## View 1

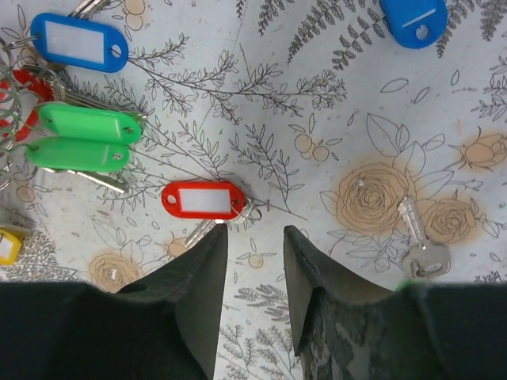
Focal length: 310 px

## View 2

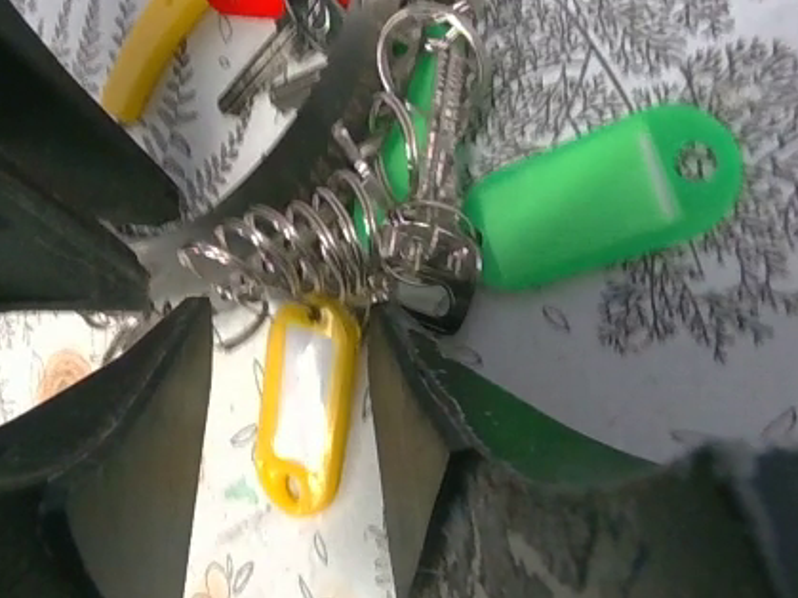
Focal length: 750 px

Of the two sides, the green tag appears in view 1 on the left.
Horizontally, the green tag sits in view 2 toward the right.
